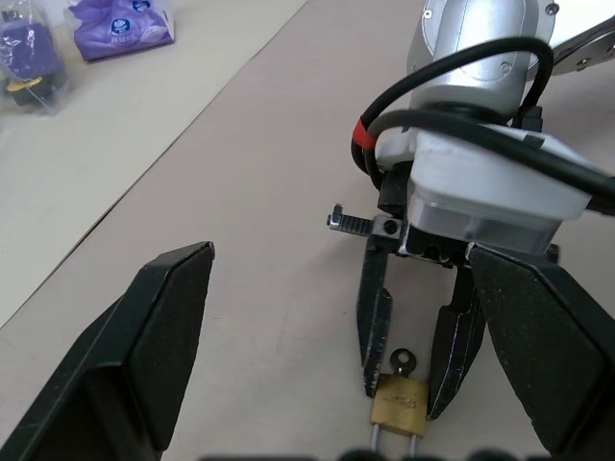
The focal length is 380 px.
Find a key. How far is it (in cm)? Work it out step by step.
Location: (400, 399)
Edge pixels: (373, 397), (427, 405)
Size in pixels = √((427 - 373)² + (405 - 397)²) = 55 px
True size ≈ 2.4 cm
Distance = focal length · true size / size in pixels = 380 · 2.4 / 55 = 16.6 cm
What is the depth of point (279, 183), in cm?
27.3
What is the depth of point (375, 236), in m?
0.166
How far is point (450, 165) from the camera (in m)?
0.114
